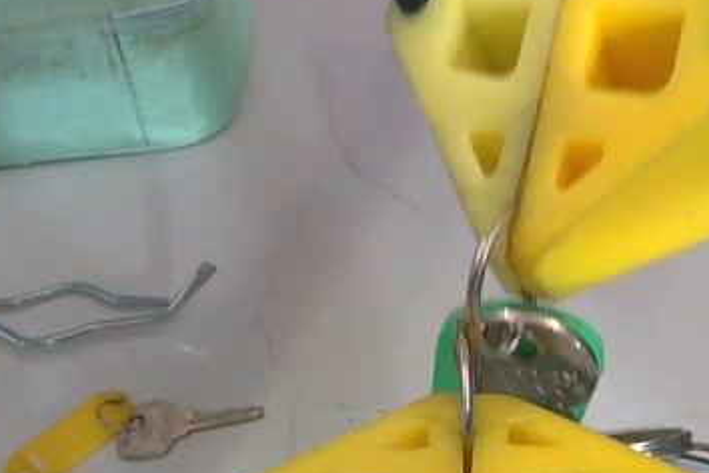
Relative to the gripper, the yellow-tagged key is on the left.
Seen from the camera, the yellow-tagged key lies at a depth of 11.7 inches.
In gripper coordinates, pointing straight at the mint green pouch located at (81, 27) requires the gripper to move down.
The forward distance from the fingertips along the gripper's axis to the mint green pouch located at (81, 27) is 13.1 inches.
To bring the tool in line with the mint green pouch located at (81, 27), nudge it left.
